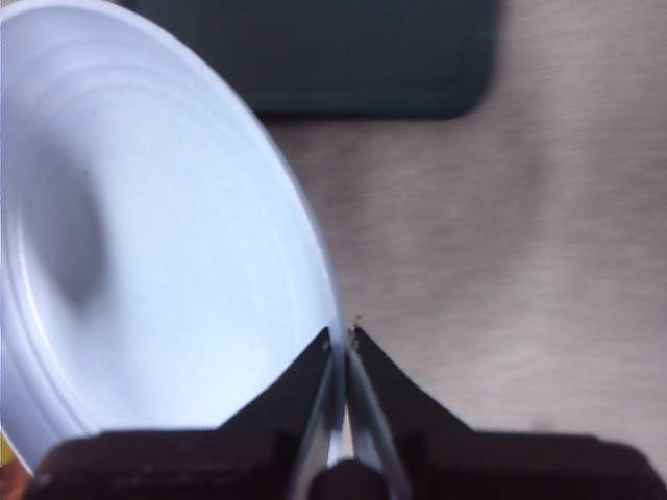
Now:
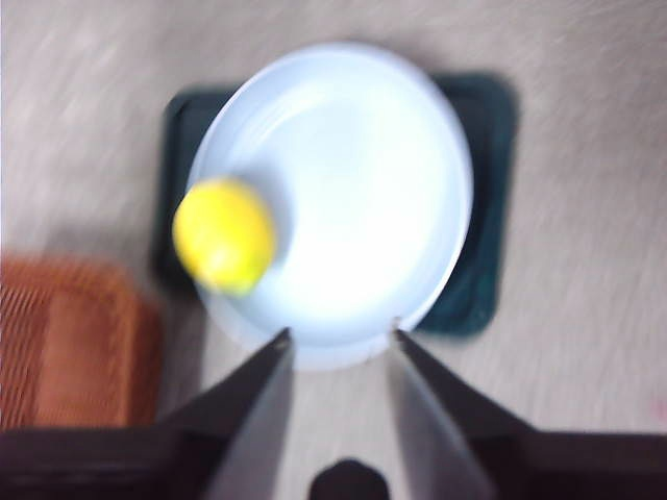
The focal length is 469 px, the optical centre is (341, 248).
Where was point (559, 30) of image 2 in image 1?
out of view
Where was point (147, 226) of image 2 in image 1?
hidden
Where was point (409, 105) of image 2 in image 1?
out of view
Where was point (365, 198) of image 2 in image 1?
out of view
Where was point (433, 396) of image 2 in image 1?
on the gripper
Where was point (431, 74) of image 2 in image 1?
out of view
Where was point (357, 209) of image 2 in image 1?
out of view
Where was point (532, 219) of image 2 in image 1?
out of view
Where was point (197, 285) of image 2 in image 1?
hidden
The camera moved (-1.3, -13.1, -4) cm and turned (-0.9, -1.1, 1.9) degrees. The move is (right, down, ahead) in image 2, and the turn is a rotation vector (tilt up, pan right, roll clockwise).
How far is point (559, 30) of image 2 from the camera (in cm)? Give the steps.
In image 1: out of view, so can't triangulate
Depth: about 26.3 cm
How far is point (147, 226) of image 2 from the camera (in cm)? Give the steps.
In image 1: hidden, so can't triangulate
Depth: about 38.5 cm
